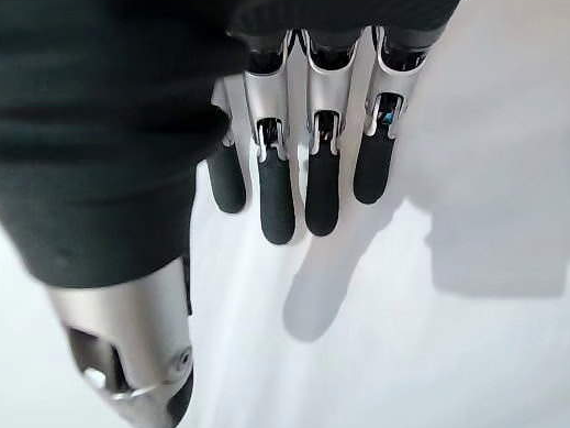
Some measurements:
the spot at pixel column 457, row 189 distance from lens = 0.144 m.
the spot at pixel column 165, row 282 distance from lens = 0.066 m.
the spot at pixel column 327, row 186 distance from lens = 0.146 m.
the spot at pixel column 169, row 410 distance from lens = 0.081 m.
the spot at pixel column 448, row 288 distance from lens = 0.149 m.
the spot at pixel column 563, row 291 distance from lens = 0.141 m.
